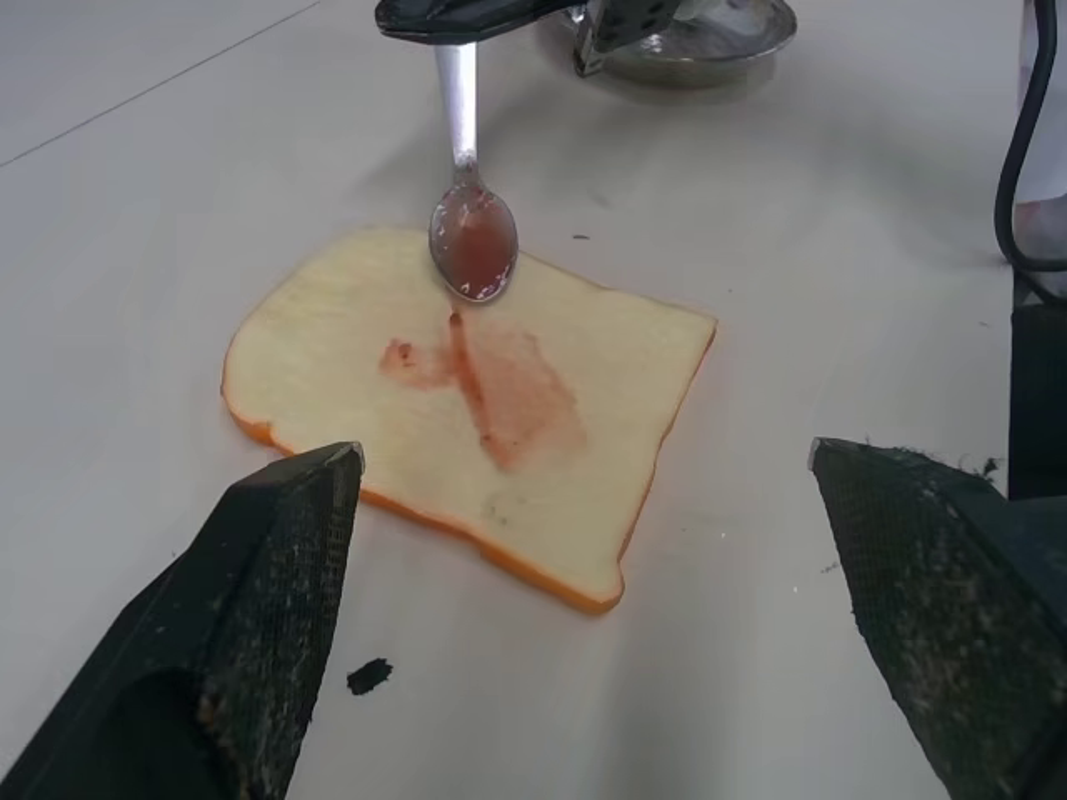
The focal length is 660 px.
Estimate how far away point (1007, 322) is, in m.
0.247
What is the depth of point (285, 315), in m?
0.213
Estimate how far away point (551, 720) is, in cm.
15.3
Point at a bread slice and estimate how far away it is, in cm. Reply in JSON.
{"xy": [512, 417], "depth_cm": 19.3}
